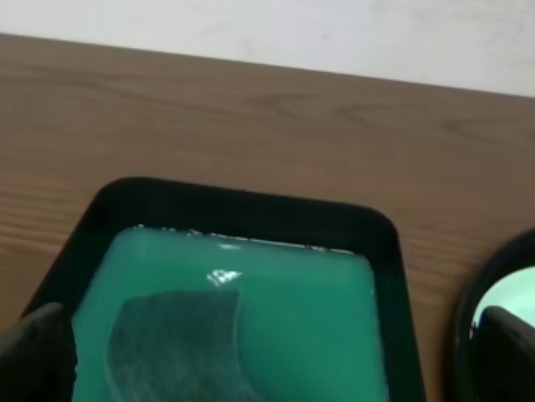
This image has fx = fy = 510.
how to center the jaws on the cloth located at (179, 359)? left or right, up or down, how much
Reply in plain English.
Adjust 4.4 cm left and 11.7 cm down.
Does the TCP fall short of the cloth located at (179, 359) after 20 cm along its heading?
No.
